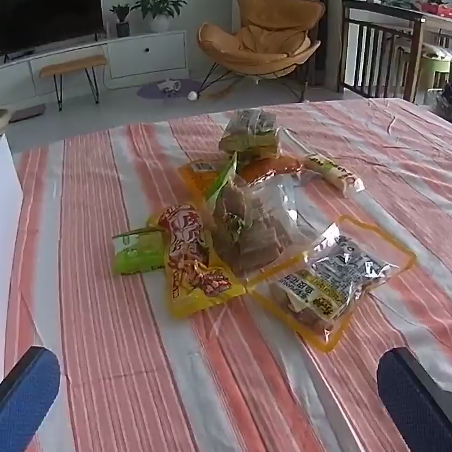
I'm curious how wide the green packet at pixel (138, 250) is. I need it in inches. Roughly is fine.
Roughly 2 inches.
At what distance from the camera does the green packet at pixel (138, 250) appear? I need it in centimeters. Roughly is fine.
Roughly 37 centimeters.
